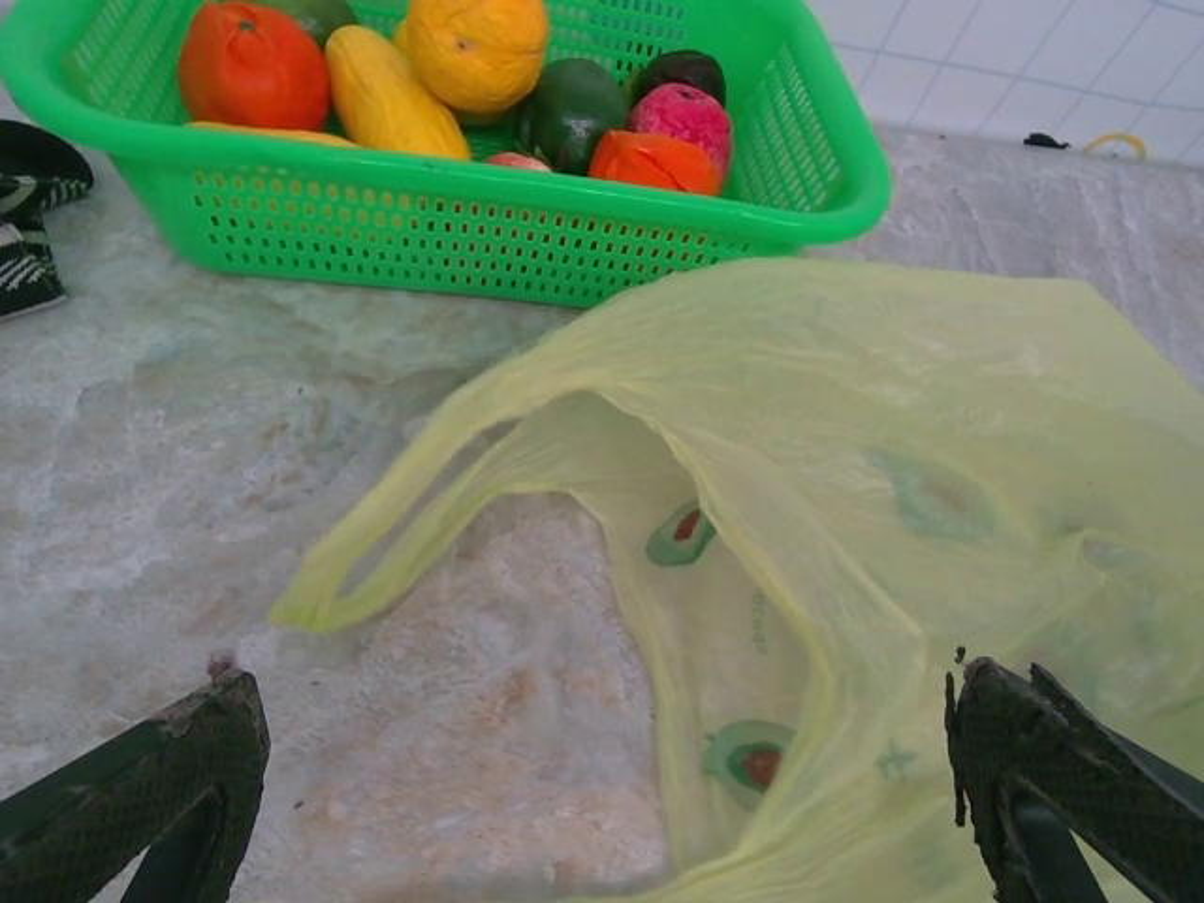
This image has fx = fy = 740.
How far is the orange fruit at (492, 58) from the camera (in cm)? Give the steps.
Real size ≈ 6.7 cm
Edge pixels: (409, 58), (544, 58)
Size in the image = 544 - 409 = 135 px
Depth = focal length * real size / size in the image = 740 * 6.7 / 135 = 36.7 cm
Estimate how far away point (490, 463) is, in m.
0.314
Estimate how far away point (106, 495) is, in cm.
28.2
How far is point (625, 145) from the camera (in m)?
0.362
